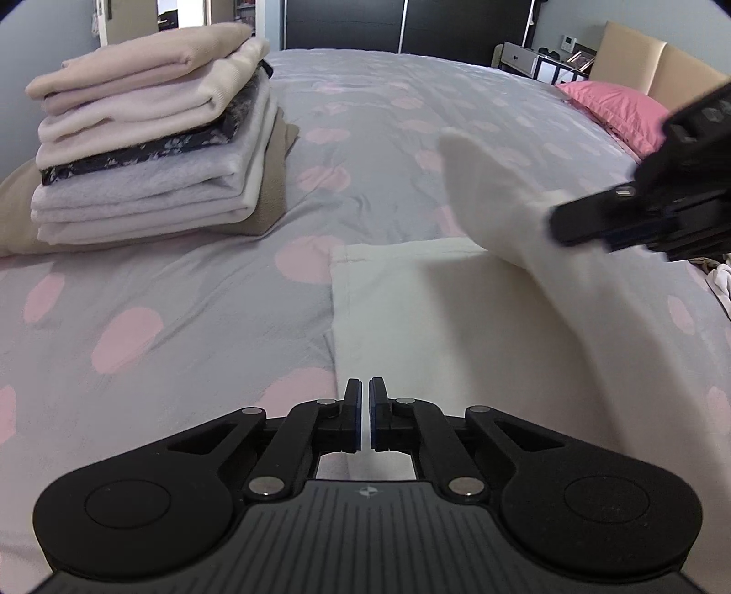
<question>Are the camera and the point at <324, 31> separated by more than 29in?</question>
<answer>yes</answer>
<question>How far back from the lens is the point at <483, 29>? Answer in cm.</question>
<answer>166.5cm</answer>
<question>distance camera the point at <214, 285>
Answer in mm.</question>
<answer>280mm</answer>
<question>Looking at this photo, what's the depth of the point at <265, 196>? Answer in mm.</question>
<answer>309mm</answer>
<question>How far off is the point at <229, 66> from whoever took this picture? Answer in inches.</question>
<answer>8.8in</answer>
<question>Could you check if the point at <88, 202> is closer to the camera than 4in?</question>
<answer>no</answer>
